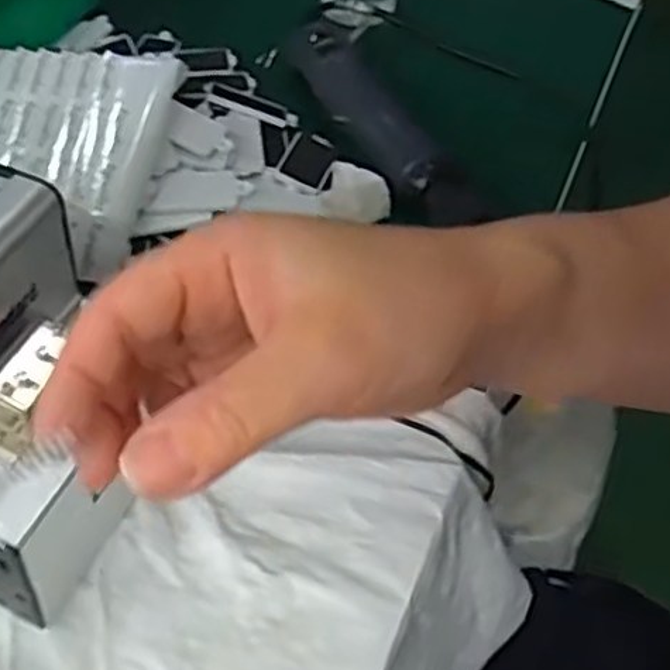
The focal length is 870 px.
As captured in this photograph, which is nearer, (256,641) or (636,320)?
(636,320)

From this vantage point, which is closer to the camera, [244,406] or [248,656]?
[244,406]

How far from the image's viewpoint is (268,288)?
0.790 feet

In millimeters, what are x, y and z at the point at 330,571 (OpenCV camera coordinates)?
(-3, 110, 414)

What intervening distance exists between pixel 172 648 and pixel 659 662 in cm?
35.1

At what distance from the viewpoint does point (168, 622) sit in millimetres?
391

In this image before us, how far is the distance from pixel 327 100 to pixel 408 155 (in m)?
0.08

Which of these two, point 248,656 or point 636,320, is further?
point 248,656

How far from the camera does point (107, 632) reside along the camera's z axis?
1.260ft

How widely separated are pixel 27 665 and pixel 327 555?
146mm

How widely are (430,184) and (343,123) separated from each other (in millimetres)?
81

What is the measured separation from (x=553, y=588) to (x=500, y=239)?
398 mm

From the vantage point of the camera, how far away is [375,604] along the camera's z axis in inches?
16.08

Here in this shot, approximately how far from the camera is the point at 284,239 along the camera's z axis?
24.5 centimetres

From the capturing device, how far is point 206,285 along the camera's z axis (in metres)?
0.24

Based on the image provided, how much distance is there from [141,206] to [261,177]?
0.08 m

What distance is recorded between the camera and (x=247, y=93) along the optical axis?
2.052 feet

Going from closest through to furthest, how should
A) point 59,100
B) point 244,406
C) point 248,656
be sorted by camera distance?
point 244,406 → point 248,656 → point 59,100

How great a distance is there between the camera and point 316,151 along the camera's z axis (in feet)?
2.00

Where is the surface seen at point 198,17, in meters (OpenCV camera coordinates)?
(-0.132, -0.305, 0.825)

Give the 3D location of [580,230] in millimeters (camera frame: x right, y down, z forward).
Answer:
(74, -32, 287)

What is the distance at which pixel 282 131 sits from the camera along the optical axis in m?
0.62

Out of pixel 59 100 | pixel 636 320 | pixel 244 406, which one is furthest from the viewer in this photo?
pixel 59 100
